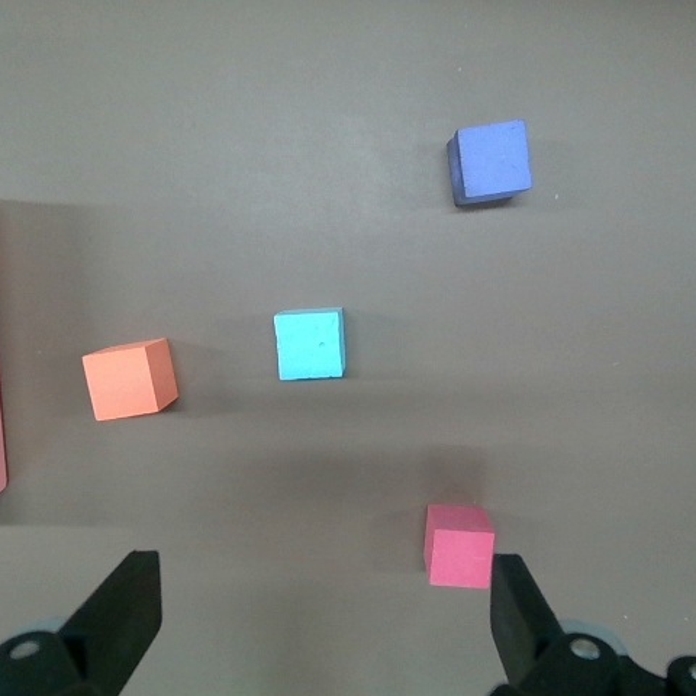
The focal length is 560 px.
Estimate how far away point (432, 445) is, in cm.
58.6
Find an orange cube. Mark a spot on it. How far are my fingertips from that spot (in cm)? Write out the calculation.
Where the fingertips would meet: at (328, 566), depth ≈ 16.4 cm
Orange cube: at (129, 377), depth ≈ 51.2 cm
Ahead = object depth - fingertip depth = 51.2 - 16.4 = 34.8 cm
Right of the fingertips ≈ -20.4 cm
Down from the fingertips ≈ -4.1 cm
Straight-line distance = sqrt(ahead^2 + right^2 + down^2) = sqrt(34.8^2 + (-20.4)^2 + (-4.1)^2) = 40.5 cm
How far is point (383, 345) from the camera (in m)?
0.569
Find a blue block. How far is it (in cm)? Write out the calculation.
Location: (309, 334)
Edge pixels: (308, 309), (312, 377)
Size in pixels = sqrt((312 - 308)^2 + (377 - 309)^2) = 68 px
Real size ≈ 6.2 cm
Depth = focal length * real size / size in pixels = 560 * 6.2 / 68 = 51.1 cm
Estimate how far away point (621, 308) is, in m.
0.563
